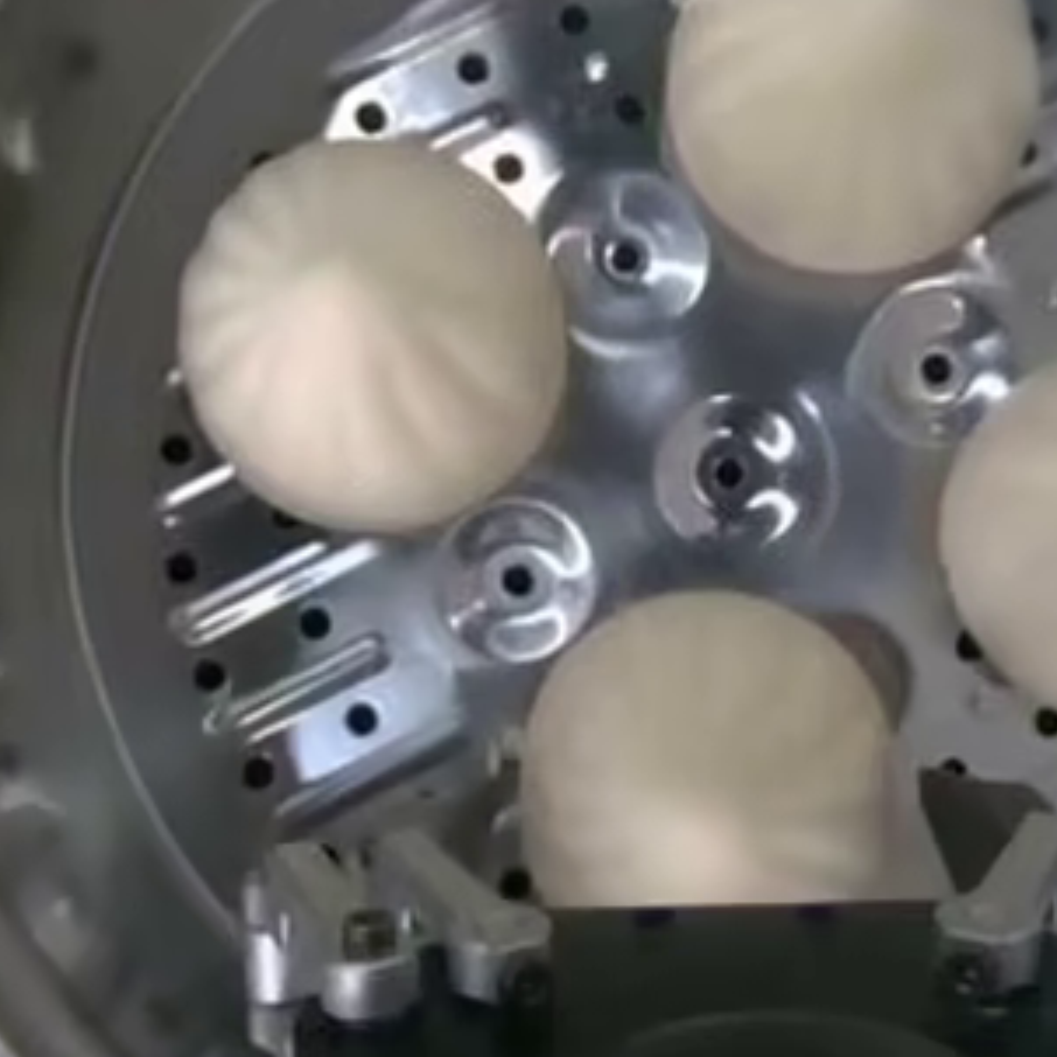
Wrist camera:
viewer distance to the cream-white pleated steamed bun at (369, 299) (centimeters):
19.9
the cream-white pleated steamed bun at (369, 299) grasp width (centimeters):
7.0
